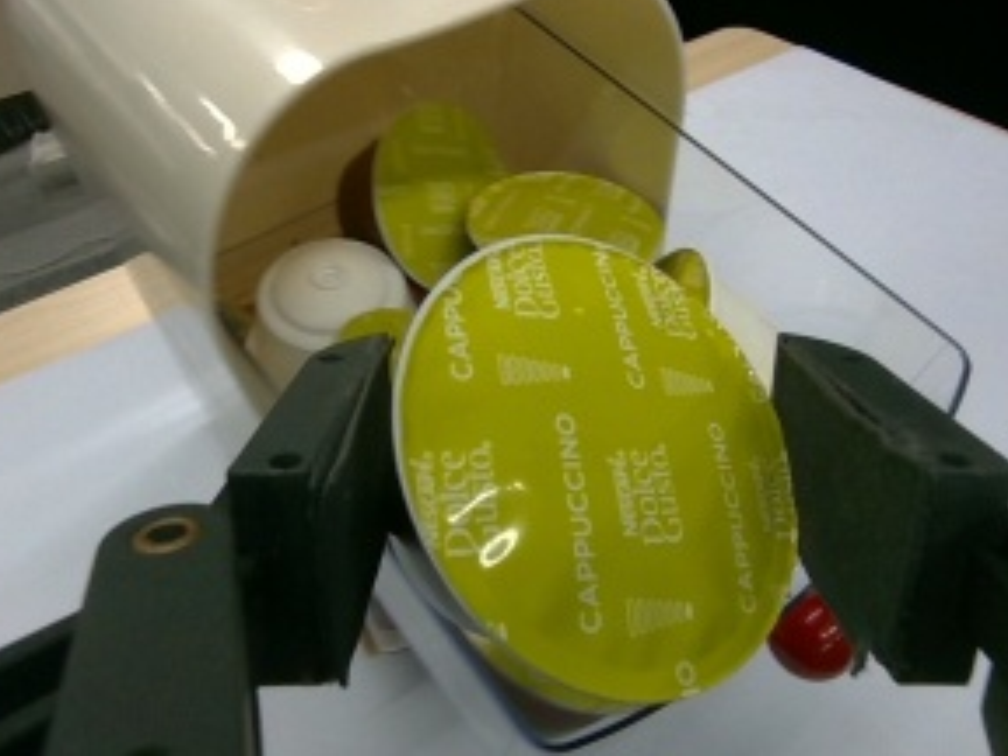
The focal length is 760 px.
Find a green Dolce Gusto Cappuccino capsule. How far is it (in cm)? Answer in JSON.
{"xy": [589, 442], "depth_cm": 9.7}
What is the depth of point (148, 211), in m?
0.151
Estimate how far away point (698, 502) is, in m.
0.096
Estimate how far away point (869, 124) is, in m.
0.504
